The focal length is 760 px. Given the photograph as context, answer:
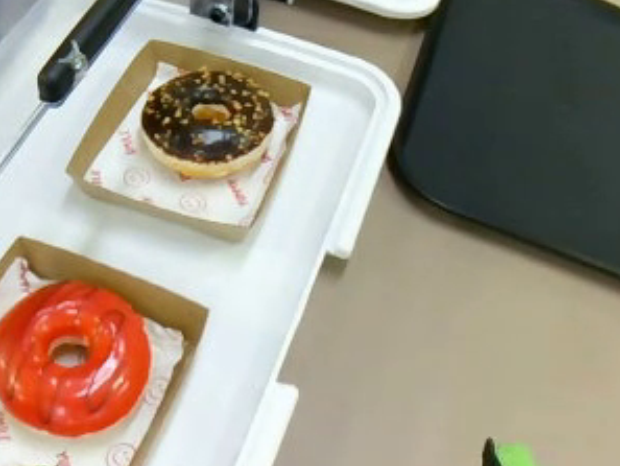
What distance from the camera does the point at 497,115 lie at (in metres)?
0.613

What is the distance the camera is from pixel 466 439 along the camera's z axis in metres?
0.449

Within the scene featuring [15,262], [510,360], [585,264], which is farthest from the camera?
[585,264]

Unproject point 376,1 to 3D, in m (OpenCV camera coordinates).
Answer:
(0.061, -0.201, 0.638)

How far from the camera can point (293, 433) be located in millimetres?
434

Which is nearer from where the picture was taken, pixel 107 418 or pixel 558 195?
pixel 107 418

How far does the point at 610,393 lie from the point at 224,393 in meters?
0.262

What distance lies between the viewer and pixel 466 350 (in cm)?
48.5

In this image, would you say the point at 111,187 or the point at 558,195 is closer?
the point at 111,187

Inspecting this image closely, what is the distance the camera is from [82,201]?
49.6 cm

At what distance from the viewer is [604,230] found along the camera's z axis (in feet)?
1.849

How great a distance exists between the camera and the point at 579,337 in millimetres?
505

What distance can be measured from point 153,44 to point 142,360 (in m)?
0.260

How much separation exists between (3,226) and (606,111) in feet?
1.683

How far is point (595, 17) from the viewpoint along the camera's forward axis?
723 mm

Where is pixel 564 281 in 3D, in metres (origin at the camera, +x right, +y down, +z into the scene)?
(0.186, 0.034, 0.531)

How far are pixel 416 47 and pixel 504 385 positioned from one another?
31.2 centimetres

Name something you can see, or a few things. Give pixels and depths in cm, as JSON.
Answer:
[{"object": "red-glazed donut", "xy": [69, 356], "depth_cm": 41.1}]
